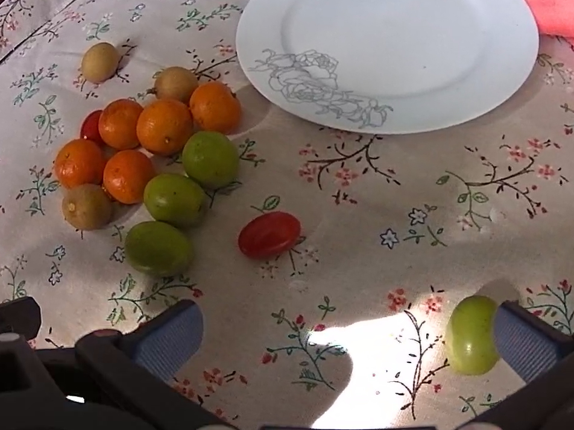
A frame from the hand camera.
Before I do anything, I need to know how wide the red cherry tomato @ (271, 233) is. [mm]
20 millimetres
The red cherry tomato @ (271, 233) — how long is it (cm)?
3.2 centimetres
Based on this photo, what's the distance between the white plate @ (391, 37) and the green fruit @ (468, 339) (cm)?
20.2 centimetres
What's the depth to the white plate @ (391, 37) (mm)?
289 millimetres
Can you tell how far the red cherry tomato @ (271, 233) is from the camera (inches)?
8.3 inches
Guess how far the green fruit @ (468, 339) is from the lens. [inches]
7.1 inches
